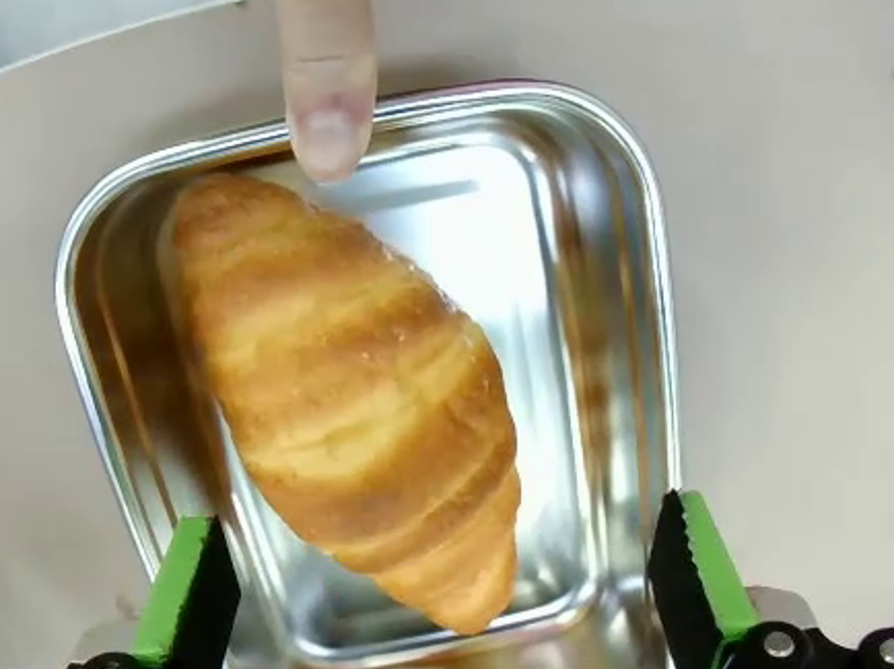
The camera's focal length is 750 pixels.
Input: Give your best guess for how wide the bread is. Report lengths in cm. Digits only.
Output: 6.4
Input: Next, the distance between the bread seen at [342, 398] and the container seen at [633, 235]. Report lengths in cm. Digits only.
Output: 7.3
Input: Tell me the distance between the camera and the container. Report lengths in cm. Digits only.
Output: 15.6
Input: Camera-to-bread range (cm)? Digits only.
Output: 16.5
